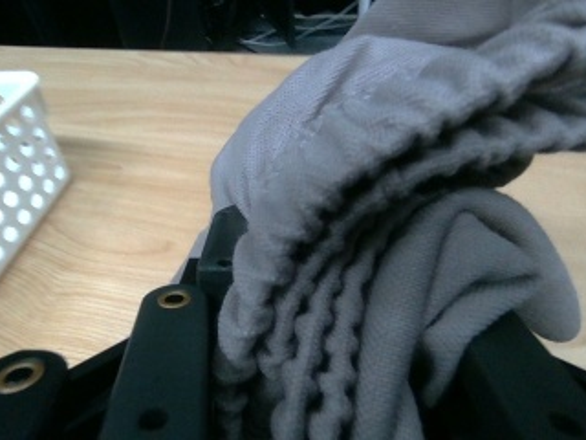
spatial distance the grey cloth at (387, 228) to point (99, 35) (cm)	146.7
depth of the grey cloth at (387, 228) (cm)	6.6
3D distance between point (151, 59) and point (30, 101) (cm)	21.4
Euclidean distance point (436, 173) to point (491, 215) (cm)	1.6
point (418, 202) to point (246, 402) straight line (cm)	4.3
